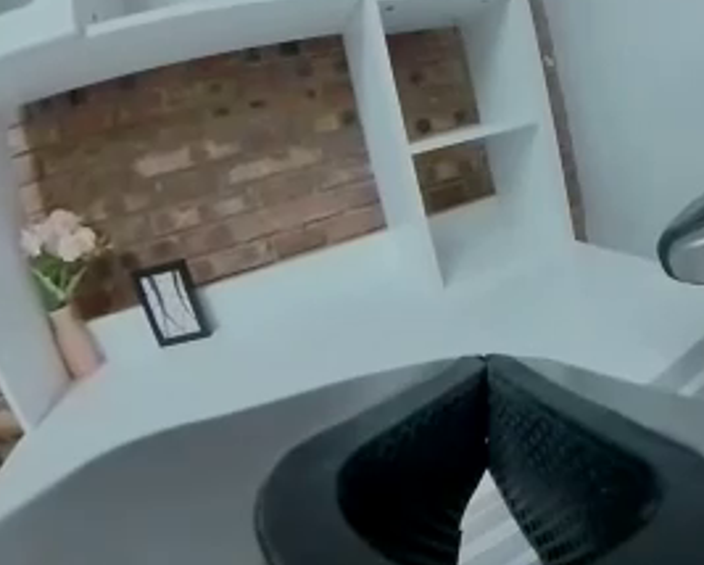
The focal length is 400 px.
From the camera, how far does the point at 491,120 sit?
76.3 cm

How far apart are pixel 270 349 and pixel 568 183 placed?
0.882 m

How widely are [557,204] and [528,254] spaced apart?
0.367 ft

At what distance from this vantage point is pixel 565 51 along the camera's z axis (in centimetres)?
81.8

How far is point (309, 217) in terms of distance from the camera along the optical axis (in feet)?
2.922

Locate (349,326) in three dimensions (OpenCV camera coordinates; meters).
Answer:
(-0.005, 0.071, 0.680)

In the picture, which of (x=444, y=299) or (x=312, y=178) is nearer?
(x=444, y=299)

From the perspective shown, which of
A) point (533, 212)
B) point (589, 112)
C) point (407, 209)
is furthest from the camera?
point (589, 112)

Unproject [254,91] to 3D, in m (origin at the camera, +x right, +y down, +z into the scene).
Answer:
(-0.220, -0.381, 0.787)

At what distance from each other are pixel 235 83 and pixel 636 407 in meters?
0.878

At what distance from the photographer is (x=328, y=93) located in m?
0.812

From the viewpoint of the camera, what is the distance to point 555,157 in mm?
634

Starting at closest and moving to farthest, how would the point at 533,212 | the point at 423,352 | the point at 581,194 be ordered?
the point at 423,352
the point at 533,212
the point at 581,194

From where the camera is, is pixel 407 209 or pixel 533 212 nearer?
pixel 407 209

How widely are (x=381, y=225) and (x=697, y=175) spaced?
72.8 centimetres

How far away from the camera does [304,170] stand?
857 millimetres

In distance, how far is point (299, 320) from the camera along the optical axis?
0.761m

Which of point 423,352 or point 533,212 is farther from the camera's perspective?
point 533,212

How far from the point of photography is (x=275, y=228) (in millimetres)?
884

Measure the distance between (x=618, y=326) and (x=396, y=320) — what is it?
1.083ft

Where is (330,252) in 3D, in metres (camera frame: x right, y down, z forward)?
(-0.044, -0.061, 0.841)

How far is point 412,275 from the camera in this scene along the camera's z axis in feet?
2.419

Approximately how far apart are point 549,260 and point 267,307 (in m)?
0.550
